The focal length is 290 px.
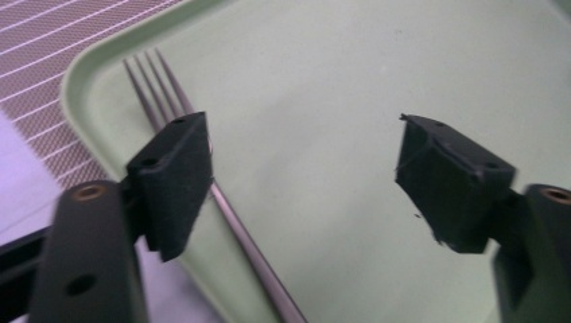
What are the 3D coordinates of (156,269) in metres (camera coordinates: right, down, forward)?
(-0.063, 0.053, 0.142)

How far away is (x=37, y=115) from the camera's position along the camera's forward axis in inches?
5.87

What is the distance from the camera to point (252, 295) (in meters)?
0.146

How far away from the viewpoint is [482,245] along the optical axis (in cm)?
8.3

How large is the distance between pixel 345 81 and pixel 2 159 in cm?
19.2

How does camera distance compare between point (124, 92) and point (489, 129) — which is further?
point (489, 129)

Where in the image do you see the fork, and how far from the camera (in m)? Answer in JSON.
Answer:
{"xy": [237, 225], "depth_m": 0.153}

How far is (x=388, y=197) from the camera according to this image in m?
0.178

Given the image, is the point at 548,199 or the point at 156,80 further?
the point at 156,80

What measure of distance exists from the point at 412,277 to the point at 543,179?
0.132 metres

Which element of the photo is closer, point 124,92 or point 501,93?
point 124,92

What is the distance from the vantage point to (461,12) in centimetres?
23.8

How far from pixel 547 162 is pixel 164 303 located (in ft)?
0.889

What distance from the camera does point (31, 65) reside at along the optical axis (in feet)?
0.509

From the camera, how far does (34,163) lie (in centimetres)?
14.3

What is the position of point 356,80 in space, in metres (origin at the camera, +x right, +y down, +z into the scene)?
(0.047, -0.055, 0.197)

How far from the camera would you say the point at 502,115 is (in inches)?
8.58

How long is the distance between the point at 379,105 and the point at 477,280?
124mm
